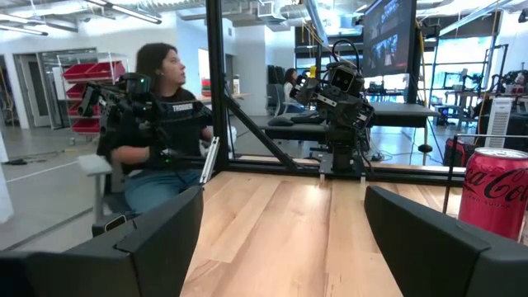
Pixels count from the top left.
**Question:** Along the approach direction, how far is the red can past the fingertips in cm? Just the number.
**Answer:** 20.4

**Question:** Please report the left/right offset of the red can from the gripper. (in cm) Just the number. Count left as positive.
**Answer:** -28.3

